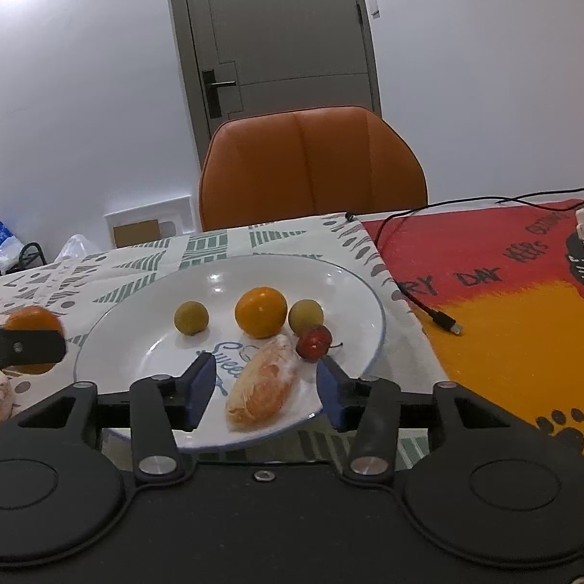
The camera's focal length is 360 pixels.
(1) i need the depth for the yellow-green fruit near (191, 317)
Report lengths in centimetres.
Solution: Roughly 27.7 centimetres.
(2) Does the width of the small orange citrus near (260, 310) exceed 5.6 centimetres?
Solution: no
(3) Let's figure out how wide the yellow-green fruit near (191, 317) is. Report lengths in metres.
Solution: About 0.028 metres across.
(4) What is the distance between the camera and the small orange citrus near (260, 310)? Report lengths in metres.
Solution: Approximately 0.255 metres.
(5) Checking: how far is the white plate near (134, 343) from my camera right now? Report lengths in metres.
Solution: 0.266 metres or so.
